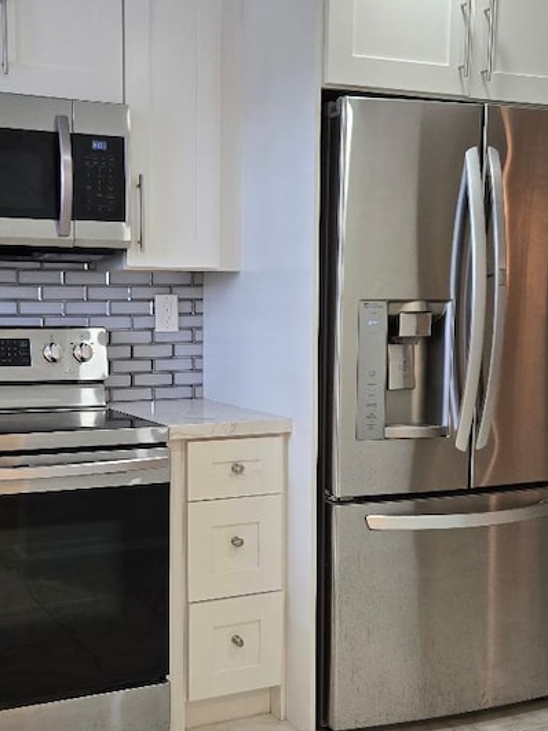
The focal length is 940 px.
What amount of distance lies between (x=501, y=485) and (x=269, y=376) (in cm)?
73

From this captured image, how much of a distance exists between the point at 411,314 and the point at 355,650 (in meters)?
0.92

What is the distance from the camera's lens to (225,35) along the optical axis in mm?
2852

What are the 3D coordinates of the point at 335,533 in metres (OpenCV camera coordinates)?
(0.16, 0.45, 2.52)

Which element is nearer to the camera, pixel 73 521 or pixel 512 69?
pixel 73 521

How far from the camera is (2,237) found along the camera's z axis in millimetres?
2509

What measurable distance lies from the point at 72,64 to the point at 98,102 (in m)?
0.12

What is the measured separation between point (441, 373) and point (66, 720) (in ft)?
4.38

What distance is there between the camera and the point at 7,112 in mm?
2509

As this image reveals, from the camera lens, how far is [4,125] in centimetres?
251

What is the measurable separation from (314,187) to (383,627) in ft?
3.92

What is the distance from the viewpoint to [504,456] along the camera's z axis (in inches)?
105

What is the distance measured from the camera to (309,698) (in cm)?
256

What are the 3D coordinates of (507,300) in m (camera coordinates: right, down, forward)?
(0.63, -0.17, 2.62)

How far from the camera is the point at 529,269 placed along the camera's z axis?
105 inches

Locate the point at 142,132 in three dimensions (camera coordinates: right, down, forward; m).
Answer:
(-0.38, -0.67, 2.74)

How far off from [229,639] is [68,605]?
1.67 feet

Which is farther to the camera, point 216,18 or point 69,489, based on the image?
point 216,18

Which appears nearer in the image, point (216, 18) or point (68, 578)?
point (68, 578)

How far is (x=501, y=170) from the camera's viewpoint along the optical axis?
2578mm

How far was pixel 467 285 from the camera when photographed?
2552 mm
